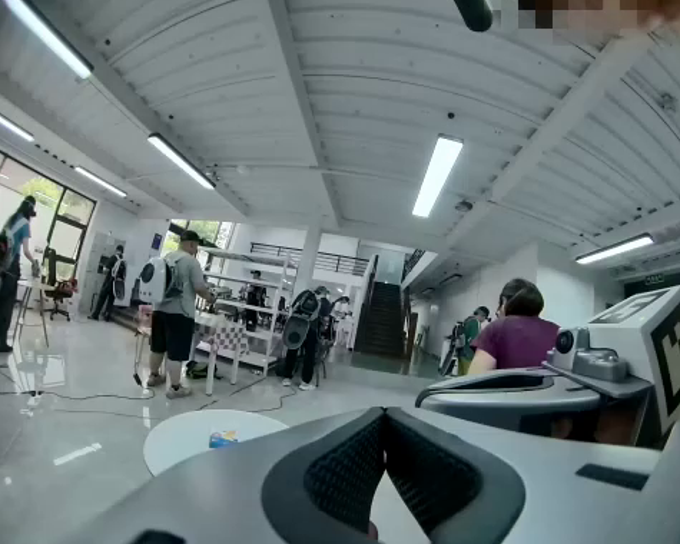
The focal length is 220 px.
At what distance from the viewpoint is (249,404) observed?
200.8 centimetres

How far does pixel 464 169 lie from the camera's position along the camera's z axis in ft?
6.503

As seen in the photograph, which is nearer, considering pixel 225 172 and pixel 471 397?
pixel 471 397

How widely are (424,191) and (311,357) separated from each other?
2.475 metres

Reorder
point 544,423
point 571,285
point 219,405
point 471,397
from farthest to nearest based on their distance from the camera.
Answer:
point 571,285
point 219,405
point 471,397
point 544,423

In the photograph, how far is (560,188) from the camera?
1.572 metres

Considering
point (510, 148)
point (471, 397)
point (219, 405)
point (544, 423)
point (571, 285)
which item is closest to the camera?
point (544, 423)

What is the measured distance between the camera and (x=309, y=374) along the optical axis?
281.1cm

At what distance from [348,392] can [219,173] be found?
3.881 m

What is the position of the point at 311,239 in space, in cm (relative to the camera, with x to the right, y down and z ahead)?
(-51.4, -57.8, 394.5)

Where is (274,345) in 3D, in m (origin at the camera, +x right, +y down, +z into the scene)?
(-1.124, 1.198, 3.476)

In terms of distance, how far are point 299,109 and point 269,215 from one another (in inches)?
109.61

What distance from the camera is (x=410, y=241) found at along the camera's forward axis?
3.675 metres

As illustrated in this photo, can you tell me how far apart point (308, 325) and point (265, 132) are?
2.353 m

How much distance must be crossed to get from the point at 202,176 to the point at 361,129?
2094 mm

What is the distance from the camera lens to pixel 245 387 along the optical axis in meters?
2.436

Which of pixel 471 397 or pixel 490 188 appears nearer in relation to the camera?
pixel 471 397

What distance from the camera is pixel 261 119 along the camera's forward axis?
6.703 ft

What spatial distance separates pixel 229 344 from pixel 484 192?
11.312 feet

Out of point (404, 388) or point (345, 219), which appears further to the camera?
point (345, 219)

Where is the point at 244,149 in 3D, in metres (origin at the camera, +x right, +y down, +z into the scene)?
(-1.231, -1.547, 2.576)

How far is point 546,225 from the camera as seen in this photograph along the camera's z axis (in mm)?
2197

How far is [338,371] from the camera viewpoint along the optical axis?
3.476 meters
